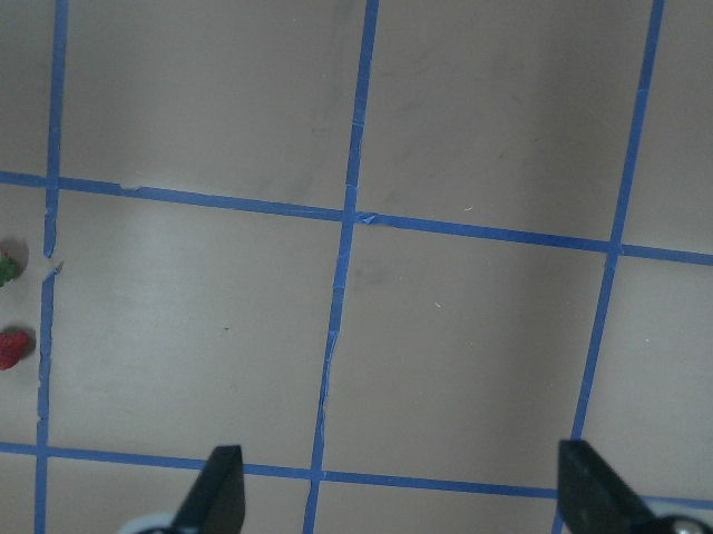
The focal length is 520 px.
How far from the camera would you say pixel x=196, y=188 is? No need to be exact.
43 cm.
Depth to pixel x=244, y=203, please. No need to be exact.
43 cm.
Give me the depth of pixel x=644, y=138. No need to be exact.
44 cm.
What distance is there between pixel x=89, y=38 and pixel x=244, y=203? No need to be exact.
17 cm.
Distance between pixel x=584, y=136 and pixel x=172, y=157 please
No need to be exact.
35 cm.
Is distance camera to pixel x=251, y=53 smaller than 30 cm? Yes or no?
No.
